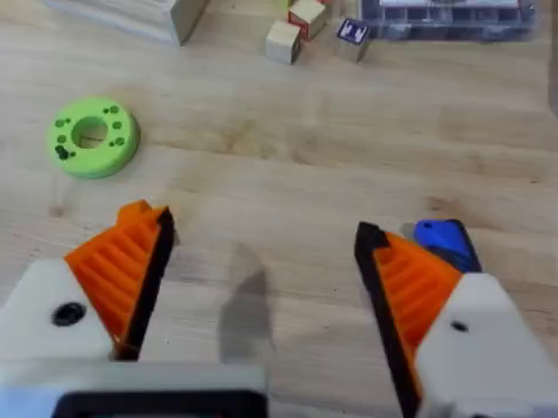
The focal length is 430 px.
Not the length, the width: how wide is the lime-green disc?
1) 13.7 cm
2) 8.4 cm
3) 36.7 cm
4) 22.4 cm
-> 2)
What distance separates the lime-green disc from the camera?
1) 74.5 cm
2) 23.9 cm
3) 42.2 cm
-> 3)
